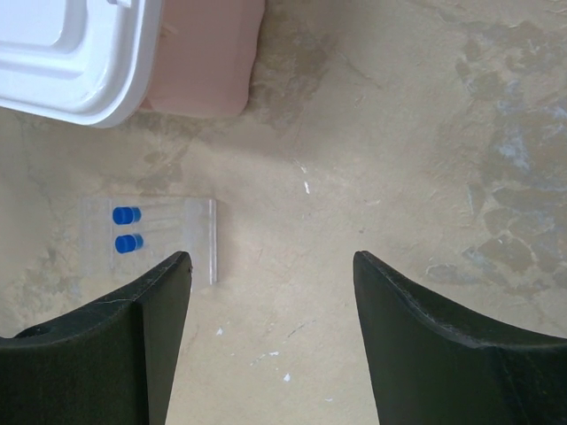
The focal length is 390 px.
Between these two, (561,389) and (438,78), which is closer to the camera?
(561,389)

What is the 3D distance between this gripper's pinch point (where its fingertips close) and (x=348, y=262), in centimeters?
15.0

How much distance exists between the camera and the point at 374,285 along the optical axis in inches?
4.59

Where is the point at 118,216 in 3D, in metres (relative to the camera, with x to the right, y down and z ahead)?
(-0.115, 0.003, 0.264)

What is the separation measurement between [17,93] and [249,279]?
206 mm

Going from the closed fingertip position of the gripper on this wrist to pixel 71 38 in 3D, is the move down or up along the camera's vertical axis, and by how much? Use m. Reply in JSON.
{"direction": "up", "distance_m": 0.099}

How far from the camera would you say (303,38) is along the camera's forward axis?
29.3 cm

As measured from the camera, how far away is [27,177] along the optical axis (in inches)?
17.37

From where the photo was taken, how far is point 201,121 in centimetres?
33.5

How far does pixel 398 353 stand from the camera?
95mm

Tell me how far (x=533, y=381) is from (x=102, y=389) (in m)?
0.072

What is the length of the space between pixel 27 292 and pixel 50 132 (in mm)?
196

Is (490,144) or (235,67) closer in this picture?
(490,144)

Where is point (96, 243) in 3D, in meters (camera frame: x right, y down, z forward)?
(-0.197, 0.033, 0.399)

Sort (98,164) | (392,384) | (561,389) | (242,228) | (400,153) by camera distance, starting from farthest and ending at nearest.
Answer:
1. (98,164)
2. (242,228)
3. (400,153)
4. (392,384)
5. (561,389)

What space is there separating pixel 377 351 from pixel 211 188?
0.248m

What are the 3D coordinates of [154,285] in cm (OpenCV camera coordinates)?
(-3.5, 2.0, 10.4)

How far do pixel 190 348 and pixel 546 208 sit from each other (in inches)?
11.90

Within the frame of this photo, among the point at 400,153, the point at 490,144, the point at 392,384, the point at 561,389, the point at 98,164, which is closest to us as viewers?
the point at 561,389

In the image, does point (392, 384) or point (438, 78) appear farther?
point (438, 78)

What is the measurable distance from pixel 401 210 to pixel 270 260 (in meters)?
0.111

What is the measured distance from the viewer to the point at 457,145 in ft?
0.832

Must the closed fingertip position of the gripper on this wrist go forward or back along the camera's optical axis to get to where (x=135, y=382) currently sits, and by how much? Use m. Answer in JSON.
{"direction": "back", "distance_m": 0.061}

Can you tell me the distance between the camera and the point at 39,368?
0.053m

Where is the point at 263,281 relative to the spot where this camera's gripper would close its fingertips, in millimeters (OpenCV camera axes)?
(-12, 39, 169)

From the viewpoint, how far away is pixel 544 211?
0.773 ft

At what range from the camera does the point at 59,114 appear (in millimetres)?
188
